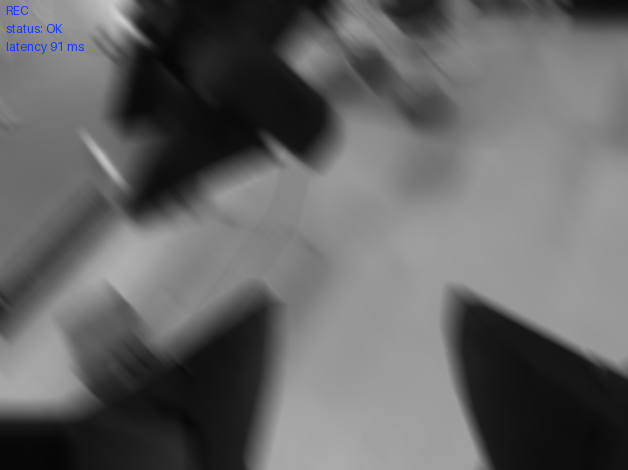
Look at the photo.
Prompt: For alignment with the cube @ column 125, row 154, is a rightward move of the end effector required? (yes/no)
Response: no

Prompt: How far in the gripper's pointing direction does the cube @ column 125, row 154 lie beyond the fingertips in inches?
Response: 6.9 in

